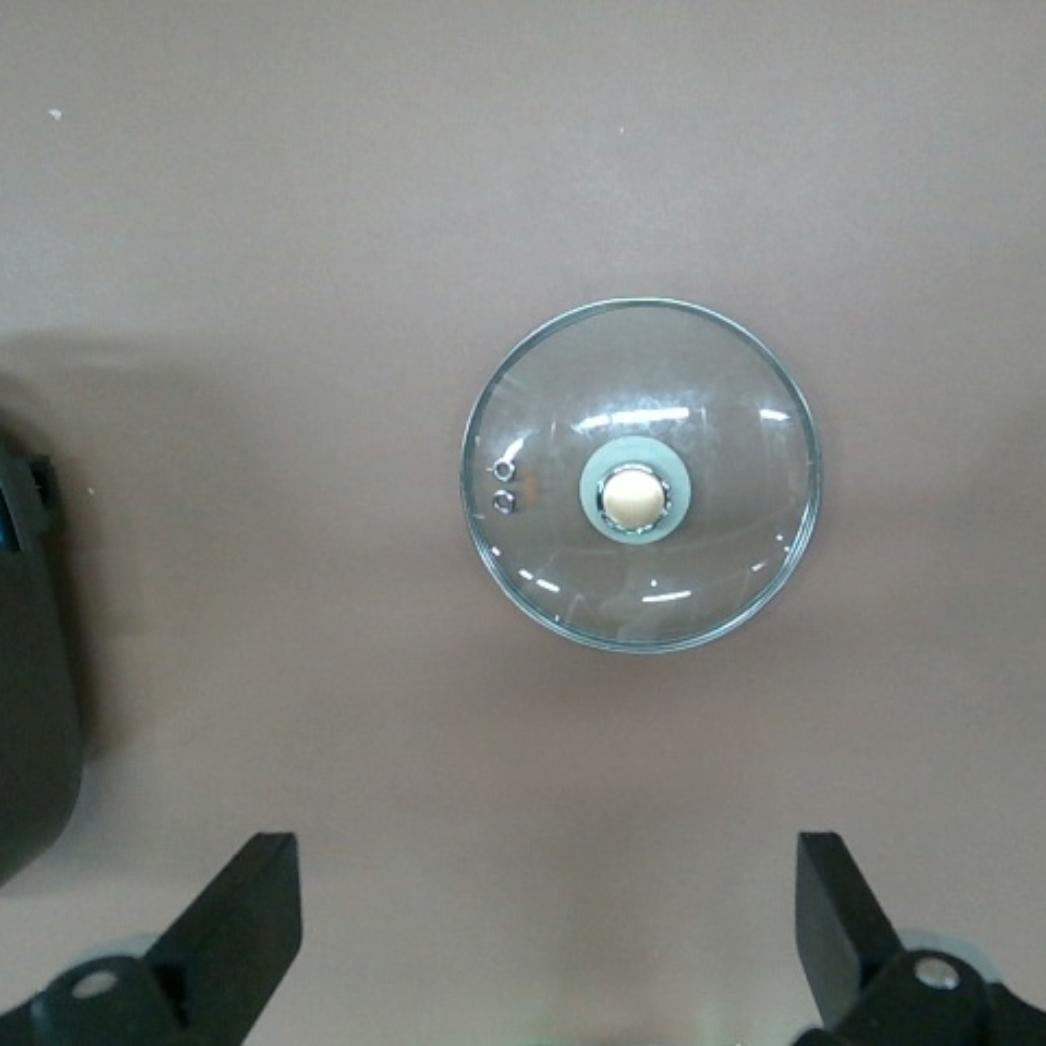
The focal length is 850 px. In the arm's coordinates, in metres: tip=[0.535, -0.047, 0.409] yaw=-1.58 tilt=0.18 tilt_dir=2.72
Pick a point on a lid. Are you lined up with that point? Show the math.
Lid: at (643, 452)
Spot straight below the gripper: (630, 481)
Gap right in the picture ≈ 0.008 m
Gap up in the picture ≈ 0.015 m
Picture right, in the arm's axes = (cos(yaw), sin(yaw)) = (cos(-1.58), sin(-1.58)) = (-0.009, -1.000)
Picture up, in the arm's axes = (-sin(yaw), cos(yaw)) = (1.000, -0.009)
Move = gap right × picture right + gap up × picture up = 0.008 × (-0.009, -1.000) + 0.015 × (1.000, -0.009) = (0.015, -0.008) m
Target = tip + move = (0.535, -0.047) + (0.015, -0.008) = (0.550, -0.055) m
Length of the move = √(0.015² + (-0.008)²) = 0.017 m
Lined up (within 0.02 m)? 0.017 < 0.02, so yes
